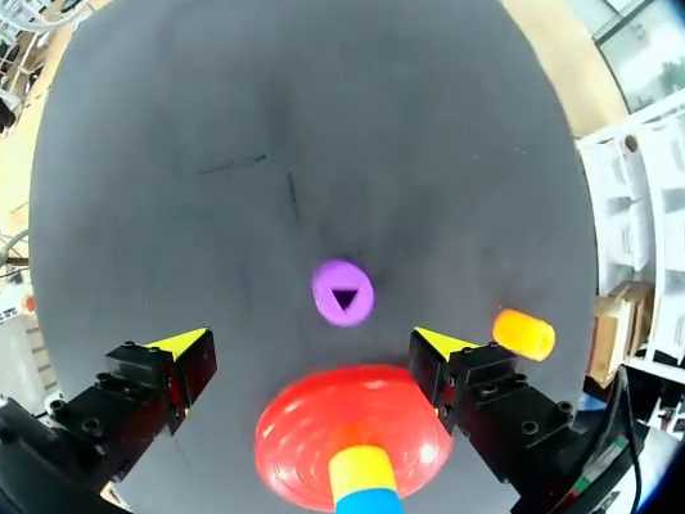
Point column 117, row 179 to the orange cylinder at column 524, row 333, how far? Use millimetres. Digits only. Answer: 361
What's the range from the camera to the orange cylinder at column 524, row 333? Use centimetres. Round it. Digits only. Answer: 17
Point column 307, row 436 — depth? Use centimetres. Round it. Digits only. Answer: 17
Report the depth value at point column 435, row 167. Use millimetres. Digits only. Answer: 193
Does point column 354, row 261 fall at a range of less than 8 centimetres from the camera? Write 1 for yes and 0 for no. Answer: 0
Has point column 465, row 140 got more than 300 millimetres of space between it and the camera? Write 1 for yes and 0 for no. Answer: 0
